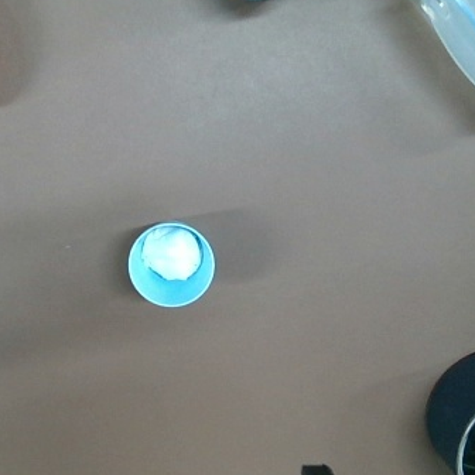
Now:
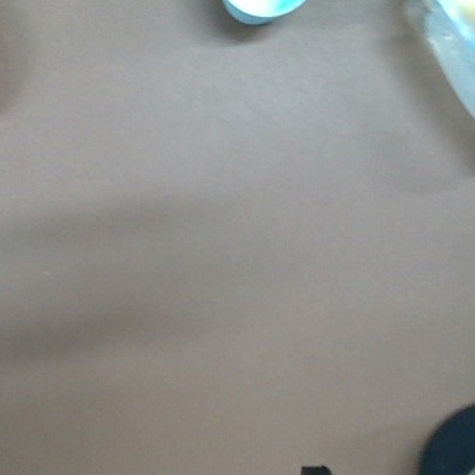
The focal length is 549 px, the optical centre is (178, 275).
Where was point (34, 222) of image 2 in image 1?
[55, 198]
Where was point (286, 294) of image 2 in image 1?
[296, 256]
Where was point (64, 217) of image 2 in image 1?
[83, 191]
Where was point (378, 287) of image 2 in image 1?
[382, 245]
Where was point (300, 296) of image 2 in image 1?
[309, 256]
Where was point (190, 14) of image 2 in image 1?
out of view
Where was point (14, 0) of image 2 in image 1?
out of view
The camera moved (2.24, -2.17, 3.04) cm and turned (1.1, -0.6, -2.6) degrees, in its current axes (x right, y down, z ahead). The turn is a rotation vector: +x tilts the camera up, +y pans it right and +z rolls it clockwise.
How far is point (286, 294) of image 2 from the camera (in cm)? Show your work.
Same point in image 1: (296, 256)
Lens distortion: small
With the camera's turn undone = (296, 256) rotated by (-1.1, 0.6, 2.6) degrees = (302, 272)
Parallax in y = 272 - 294 = -22 px
Pixels from centre = 272 - 275 = -3 px
Depth = (focal length * move down - pixels from centre * move ahead) / parallax = (549 * (-2.17) - (-3) * 3.04) / (-22) = (-1191.33 - (-9.12)) / (-22) = -1182.21 / (-22) = 53.7 cm
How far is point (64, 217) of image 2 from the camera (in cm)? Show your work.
Same point in image 1: (83, 191)
Lens distortion: small
With the camera's turn undone = (83, 191) rotated by (-1.1, 0.6, 2.6) degrees = (93, 198)
Parallax in x = 93 - 64 = 29 px
Pixels from centre = 93 - 178 = -85 px
Depth = (focal length * move right - pixels from centre * move ahead) / parallax = (549 * 2.24 - (-85) * 3.04) / 29 = (1229.76 - (-258.4)) / 29 = 1488.16 / 29 = 51.3 cm
